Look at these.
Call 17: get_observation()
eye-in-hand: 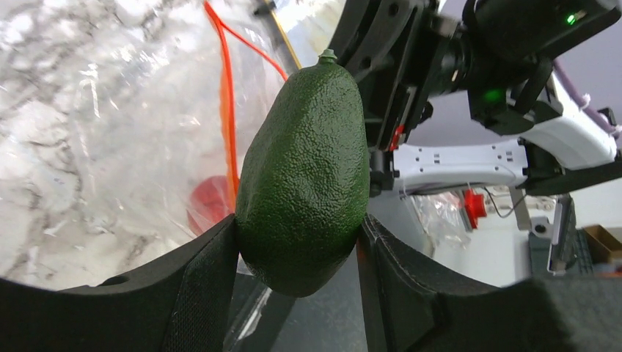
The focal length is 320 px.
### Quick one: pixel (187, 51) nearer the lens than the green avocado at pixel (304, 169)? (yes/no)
No

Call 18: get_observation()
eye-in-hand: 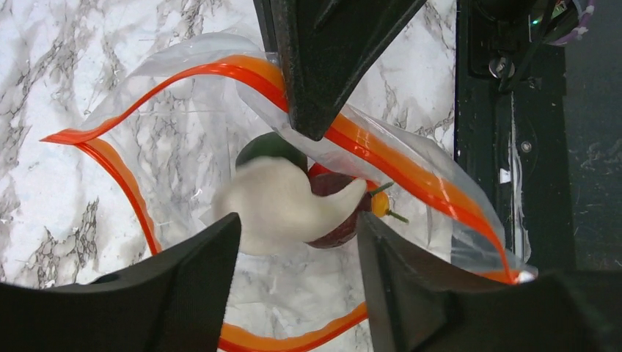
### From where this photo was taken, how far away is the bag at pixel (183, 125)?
35.5 cm

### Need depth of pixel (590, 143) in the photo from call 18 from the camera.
35.2 cm

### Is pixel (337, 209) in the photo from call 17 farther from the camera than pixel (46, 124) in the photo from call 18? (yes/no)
No

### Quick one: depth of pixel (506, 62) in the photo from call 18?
36.9 cm

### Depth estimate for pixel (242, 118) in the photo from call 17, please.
47.6 cm

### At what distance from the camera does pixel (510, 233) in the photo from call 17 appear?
258.3 cm

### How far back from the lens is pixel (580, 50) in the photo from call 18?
37.9 cm

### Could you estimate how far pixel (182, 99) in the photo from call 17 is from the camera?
39.9 cm

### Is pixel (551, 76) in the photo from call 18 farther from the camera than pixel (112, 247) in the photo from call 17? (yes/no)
Yes

